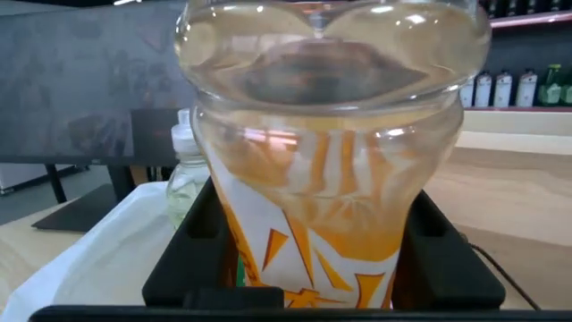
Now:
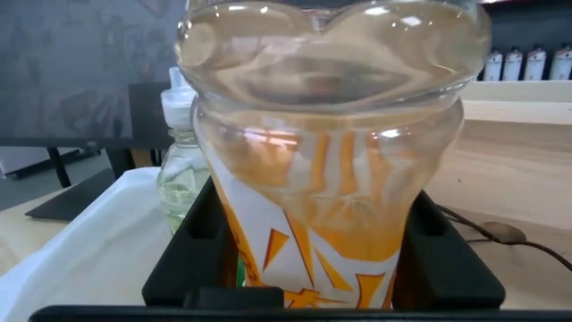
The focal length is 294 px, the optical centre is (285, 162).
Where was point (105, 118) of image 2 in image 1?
[109, 138]
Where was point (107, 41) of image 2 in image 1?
[113, 72]
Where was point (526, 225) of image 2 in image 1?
[469, 229]
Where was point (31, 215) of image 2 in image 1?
[37, 226]
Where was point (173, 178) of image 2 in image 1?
[179, 189]
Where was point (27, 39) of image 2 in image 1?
[40, 69]
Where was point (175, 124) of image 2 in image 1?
[182, 151]
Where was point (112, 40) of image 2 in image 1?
[117, 72]
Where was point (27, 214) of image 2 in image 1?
[33, 225]
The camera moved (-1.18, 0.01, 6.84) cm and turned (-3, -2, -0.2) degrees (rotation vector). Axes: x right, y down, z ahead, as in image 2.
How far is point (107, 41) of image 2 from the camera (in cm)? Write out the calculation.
Same point in image 1: (113, 72)
Lens distortion: small
With the camera's turn undone = (113, 72) rotated by (3, 2, 0.2) degrees = (124, 56)
Parallax in x = 124 - 107 = 17 px
Pixels from centre = 124 - 285 = -161 px
Depth = (focal length * move right - pixels from centre * move ahead) / parallax = (294 * (-1.18) - (-161) * 6.84) / 17 = (-346.92 - (-1101.24)) / 17 = 754.32 / 17 = 44.4 cm
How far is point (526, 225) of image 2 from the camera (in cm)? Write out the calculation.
Same point in image 1: (469, 229)
Lens distortion: small
With the camera's turn undone = (469, 229) rotated by (3, 2, 0.2) degrees = (481, 215)
Parallax in x = 481 - 526 = -45 px
Pixels from centre = 481 - 285 = 196 px
Depth = (focal length * move right - pixels from centre * move ahead) / parallax = (294 * (-1.18) - 196 * 6.84) / (-45) = (-346.92 - 1340.64) / (-45) = -1687.56 / (-45) = 37.5 cm
